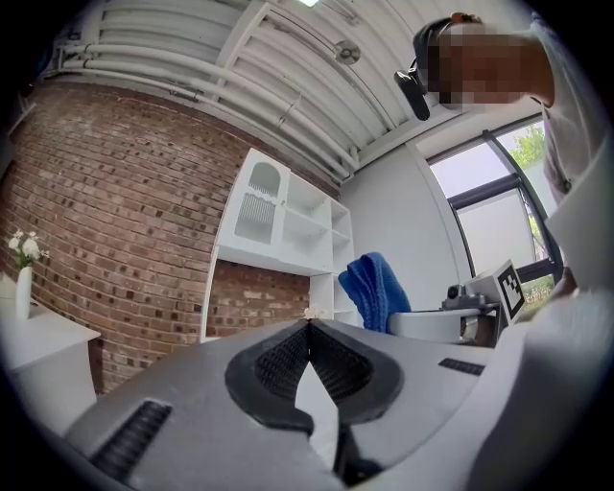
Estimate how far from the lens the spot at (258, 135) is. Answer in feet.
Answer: about 4.1 feet
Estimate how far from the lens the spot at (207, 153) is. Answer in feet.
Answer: about 2.9 feet
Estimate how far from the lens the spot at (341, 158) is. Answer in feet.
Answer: about 5.4 feet
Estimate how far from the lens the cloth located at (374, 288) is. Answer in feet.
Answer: about 0.4 feet
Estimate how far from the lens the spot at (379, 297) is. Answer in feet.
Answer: about 0.4 feet
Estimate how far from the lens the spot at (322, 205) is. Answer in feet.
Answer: about 3.9 feet
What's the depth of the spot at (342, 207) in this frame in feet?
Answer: about 4.2 feet
